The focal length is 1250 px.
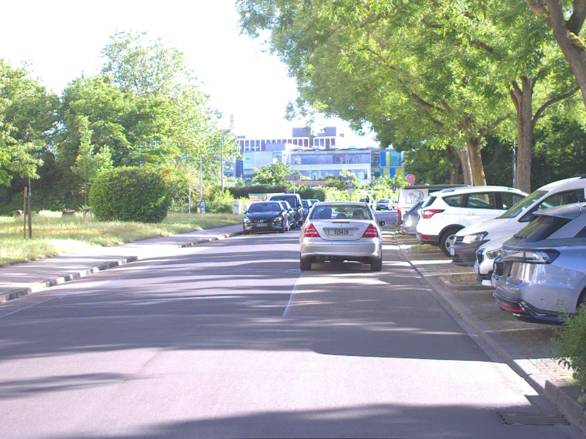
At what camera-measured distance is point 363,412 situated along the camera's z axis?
9510 millimetres

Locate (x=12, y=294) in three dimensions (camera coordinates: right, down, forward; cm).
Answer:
(-482, 129, 2162)

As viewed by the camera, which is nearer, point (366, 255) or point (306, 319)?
point (306, 319)

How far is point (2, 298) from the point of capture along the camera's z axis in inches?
823

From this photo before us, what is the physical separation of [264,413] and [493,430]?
1.71m

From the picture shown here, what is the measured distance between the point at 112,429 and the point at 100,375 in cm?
269

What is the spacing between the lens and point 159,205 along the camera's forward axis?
5800 centimetres

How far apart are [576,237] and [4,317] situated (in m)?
8.76

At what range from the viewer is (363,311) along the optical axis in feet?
58.9

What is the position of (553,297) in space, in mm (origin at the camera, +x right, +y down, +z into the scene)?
(2724, 808, 13061)

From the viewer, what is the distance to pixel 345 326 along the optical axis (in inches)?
616

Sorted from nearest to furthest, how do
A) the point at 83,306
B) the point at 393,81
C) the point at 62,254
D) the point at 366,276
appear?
the point at 83,306
the point at 366,276
the point at 62,254
the point at 393,81

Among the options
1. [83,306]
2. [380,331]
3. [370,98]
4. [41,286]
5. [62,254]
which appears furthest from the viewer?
[370,98]

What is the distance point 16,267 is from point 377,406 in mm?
19309

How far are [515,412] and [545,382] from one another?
5.36 feet

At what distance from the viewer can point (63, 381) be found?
11004 mm

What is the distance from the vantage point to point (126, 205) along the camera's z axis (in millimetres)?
57755

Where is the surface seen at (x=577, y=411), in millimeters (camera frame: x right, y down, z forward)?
(2110, 1418, 9293)

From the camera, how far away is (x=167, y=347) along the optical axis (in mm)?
13479

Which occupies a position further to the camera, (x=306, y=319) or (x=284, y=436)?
(x=306, y=319)

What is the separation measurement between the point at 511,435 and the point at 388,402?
1458 mm

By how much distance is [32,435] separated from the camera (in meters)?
8.47

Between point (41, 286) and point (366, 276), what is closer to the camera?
point (41, 286)
